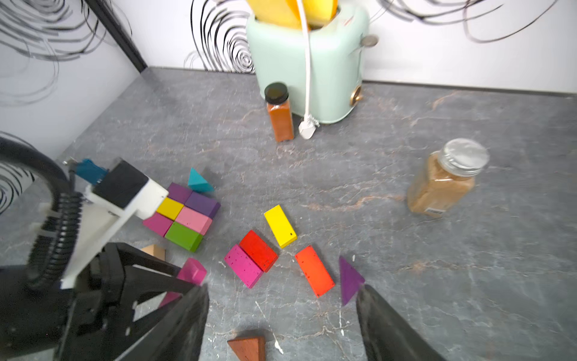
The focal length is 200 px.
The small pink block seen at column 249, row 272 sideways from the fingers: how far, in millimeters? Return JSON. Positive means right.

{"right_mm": -51}

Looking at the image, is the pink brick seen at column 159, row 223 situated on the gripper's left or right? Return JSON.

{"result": "left"}

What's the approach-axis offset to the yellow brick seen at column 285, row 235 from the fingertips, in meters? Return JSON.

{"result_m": 0.187}

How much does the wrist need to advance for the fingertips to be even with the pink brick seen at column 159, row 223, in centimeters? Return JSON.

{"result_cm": 23.2}

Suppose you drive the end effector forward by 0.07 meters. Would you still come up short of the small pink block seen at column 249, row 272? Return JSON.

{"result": true}

